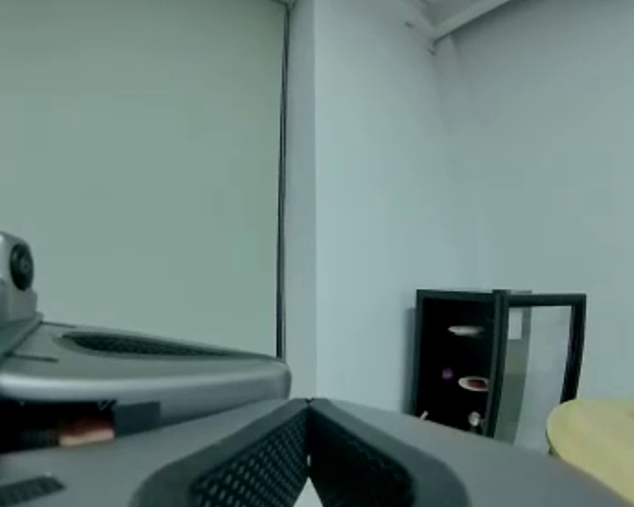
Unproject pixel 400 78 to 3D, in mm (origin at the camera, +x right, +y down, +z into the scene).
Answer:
(483, -1017, 1446)

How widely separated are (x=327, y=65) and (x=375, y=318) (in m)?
1.14

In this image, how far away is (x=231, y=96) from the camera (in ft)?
3.59

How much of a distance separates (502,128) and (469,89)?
382mm

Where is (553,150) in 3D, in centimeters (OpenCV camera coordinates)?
(124.8, -56.1, 117.9)

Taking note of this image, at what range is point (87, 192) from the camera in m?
0.79

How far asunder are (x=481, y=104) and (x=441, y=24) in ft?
2.24

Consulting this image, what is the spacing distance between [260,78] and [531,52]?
5.177 ft

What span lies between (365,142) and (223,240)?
755 mm

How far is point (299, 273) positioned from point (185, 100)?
0.84 meters

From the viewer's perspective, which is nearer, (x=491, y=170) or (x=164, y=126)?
(x=164, y=126)

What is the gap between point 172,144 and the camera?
3.134ft

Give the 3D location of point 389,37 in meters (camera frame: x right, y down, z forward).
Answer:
(0.440, -1.313, 1.444)

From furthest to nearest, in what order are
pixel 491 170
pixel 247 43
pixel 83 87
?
1. pixel 491 170
2. pixel 247 43
3. pixel 83 87

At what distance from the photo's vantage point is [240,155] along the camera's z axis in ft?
3.63

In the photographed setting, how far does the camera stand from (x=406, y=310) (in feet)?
4.26

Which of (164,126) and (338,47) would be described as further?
(338,47)

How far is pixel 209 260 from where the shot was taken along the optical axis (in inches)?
40.09

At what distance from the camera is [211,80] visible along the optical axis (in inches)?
41.12

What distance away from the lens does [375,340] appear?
1.16 meters

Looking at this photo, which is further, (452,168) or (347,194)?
(452,168)

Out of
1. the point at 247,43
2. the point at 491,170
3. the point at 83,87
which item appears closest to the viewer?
the point at 83,87

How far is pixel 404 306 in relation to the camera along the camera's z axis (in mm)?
1290
